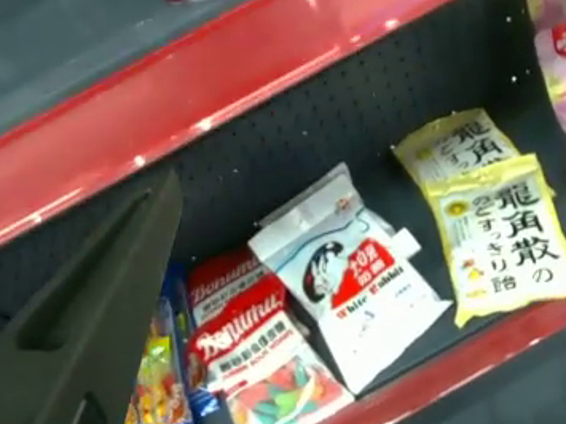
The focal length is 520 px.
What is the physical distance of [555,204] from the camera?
0.56m

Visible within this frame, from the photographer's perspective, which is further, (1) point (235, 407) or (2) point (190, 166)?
(2) point (190, 166)

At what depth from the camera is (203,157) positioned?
649 mm

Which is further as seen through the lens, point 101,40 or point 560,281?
point 560,281

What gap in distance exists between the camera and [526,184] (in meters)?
0.57

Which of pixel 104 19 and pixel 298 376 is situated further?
pixel 298 376

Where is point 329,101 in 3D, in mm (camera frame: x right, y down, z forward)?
(58, -134, 647)

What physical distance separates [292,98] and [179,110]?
1.328 ft

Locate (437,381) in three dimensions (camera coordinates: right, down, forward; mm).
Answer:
(159, 176, 526)

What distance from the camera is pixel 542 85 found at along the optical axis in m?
0.67

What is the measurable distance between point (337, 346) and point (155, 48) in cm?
39.5

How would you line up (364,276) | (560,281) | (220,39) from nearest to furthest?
(220,39) → (560,281) → (364,276)

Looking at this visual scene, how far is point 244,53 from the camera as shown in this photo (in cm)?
23.7

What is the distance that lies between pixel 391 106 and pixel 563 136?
0.22 metres

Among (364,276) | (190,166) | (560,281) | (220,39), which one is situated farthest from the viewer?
(190,166)

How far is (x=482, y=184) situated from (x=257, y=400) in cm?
34.8

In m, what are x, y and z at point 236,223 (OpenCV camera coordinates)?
(-0.059, 0.018, 0.716)

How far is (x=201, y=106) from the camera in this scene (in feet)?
0.79

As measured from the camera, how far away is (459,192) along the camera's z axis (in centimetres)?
60.3

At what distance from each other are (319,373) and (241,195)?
0.841 ft

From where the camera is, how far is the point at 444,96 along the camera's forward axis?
0.68m

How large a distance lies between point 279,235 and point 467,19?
0.35 metres

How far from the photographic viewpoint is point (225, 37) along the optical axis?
23.5 cm
